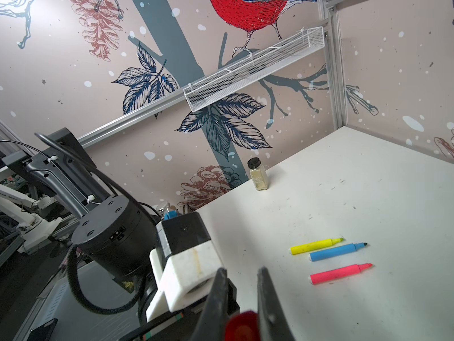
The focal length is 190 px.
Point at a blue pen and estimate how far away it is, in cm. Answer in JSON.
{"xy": [336, 251], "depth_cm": 40.9}
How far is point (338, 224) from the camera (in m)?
0.467
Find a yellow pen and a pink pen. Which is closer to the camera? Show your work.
Yellow pen: at (316, 245), depth ≈ 43.5 cm
Pink pen: at (339, 273), depth ≈ 37.7 cm
Depths: 37.7 < 43.5
Closer: pink pen
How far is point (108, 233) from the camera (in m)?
0.172
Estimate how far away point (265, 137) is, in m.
0.773
